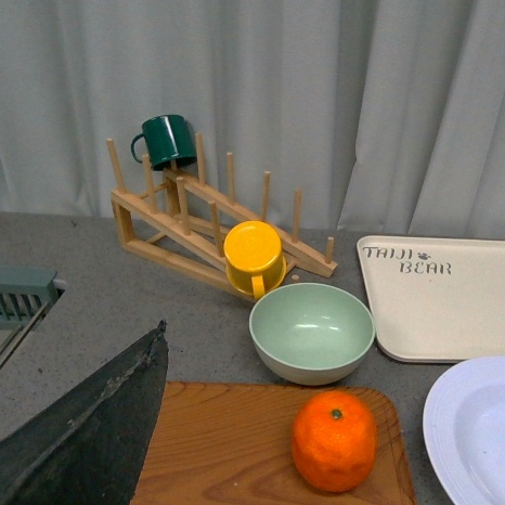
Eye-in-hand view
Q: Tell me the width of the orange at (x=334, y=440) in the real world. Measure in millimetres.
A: 68 mm
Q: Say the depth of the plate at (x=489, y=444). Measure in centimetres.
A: 41.3 cm
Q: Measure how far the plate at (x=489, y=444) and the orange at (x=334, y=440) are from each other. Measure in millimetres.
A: 181 mm
